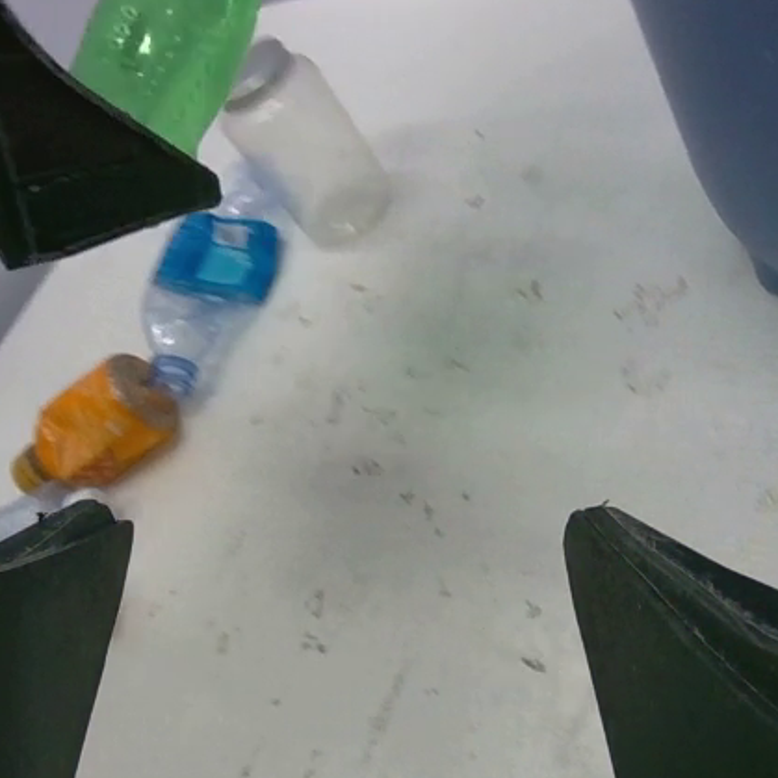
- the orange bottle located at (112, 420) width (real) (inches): 2.6
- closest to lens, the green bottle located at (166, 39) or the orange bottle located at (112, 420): green bottle
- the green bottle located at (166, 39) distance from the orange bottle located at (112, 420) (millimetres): 264
